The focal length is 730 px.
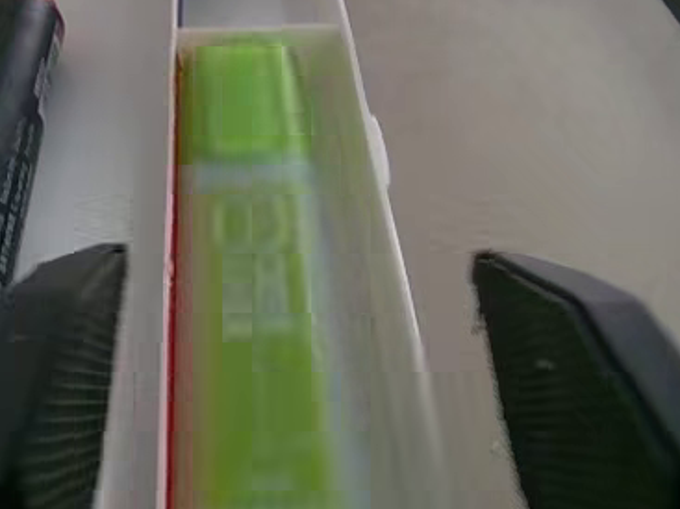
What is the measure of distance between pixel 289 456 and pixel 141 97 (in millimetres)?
98

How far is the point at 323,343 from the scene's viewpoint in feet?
0.426

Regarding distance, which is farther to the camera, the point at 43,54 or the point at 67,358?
the point at 43,54

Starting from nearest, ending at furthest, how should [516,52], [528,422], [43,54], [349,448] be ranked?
[528,422] < [349,448] < [43,54] < [516,52]

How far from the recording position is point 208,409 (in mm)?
114

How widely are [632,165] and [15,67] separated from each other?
0.140 m

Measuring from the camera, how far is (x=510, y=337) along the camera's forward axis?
0.101 meters

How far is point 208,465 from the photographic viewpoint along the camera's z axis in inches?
4.29

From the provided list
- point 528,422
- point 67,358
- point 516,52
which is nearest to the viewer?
point 67,358

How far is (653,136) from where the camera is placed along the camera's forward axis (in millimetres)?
184

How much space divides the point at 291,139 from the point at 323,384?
0.180 feet

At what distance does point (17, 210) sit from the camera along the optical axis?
130mm

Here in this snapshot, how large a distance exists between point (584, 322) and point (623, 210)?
98 millimetres

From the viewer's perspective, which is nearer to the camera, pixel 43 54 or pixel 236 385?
pixel 236 385

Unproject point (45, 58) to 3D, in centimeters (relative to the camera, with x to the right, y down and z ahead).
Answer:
(-6.5, -4.4, 15.4)

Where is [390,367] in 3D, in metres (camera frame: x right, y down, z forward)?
(0.008, 0.020, 0.131)

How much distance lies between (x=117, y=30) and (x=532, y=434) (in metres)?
0.143

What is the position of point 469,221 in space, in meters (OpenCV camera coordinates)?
(0.027, -0.007, 0.160)

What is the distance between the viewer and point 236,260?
0.131 m

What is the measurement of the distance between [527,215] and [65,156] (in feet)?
0.331

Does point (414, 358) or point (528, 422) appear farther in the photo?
point (414, 358)

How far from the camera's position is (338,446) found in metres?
0.118

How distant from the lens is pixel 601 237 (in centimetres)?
16.1
